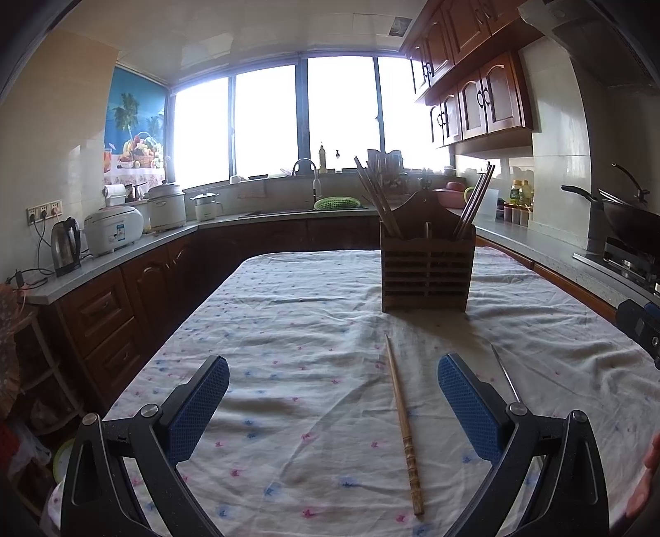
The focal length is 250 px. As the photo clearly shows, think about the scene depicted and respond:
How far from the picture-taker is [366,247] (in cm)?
159.7

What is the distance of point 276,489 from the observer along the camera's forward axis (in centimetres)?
15.0

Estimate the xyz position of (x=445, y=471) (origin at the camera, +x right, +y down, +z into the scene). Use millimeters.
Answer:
(93, 158, 151)

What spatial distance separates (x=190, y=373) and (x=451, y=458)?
306mm

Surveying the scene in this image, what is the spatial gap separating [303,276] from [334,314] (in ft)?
0.671

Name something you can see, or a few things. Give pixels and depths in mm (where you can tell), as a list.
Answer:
- wooden chopstick [404,425]: 205 mm
- cloth-covered table [288,331]: 374 mm
- sink [280,212]
- wooden utensil holder [427,268]: 392 mm
- kettle [65,247]

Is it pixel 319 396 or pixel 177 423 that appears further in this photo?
pixel 319 396

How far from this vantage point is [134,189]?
1379 mm

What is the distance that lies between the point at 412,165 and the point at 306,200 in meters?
1.084

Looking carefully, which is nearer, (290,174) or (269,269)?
(269,269)

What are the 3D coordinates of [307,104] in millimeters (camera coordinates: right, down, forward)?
(-211, -1583, 1979)

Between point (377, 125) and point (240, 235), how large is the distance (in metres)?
1.640

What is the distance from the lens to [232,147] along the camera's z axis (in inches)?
80.33

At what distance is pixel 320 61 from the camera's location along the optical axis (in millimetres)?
1826

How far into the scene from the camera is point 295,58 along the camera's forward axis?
5.756 ft

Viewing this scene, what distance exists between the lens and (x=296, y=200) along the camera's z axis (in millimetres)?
2041

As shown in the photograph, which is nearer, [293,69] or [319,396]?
[319,396]

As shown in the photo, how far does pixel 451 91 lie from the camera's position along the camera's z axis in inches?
55.32
